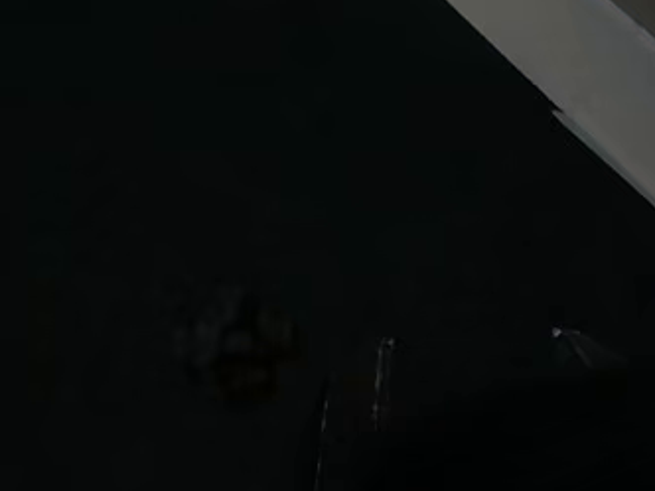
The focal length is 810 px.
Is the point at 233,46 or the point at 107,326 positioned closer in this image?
the point at 107,326

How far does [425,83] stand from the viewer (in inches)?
33.43

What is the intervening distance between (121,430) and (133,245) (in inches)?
6.91

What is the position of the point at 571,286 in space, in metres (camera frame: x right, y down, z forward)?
(0.232, 0.039, 0.749)

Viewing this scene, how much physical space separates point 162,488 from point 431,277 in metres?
0.303

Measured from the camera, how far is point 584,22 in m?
0.872

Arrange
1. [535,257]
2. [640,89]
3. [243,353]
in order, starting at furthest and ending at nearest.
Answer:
1. [640,89]
2. [535,257]
3. [243,353]

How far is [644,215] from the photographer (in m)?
0.775

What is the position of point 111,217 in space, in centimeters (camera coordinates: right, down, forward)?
(-20.8, -2.7, 81.0)

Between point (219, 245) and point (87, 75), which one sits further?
point (87, 75)

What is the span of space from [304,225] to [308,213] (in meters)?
0.013

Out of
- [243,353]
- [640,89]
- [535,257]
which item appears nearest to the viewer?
[243,353]

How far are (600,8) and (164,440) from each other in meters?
0.645

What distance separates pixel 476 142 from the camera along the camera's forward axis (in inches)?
32.24

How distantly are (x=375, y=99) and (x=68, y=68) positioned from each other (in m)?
0.327

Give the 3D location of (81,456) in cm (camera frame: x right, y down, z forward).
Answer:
(-21.3, 18.4, 73.0)

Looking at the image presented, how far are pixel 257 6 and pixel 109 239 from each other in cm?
30.5

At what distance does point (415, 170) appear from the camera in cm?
81.0

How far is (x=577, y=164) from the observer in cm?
80.2

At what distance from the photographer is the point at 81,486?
72.2cm

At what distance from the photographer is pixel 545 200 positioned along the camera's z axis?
0.788 metres

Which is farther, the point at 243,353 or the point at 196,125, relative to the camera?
the point at 196,125

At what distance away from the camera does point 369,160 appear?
2.681 ft
